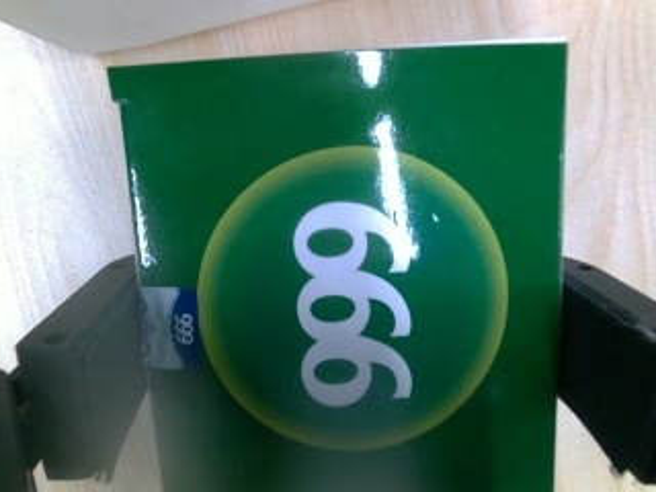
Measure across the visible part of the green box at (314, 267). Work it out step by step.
Real size ~ 7.2 cm
Opposite edges: (140, 267), (560, 267)
Size in pixels = 560 - 140 = 420 px
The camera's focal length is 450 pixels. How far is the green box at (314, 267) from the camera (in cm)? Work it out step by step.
Distance from the camera = focal length * real size / size in pixels = 450 * 7.2 / 420 = 7.7 cm
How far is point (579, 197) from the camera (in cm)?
14.2
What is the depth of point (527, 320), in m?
0.076
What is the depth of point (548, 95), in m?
0.069
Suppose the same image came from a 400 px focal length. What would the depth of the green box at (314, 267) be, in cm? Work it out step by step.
Distance from the camera = focal length * real size / size in pixels = 400 * 7.2 / 420 = 6.9 cm
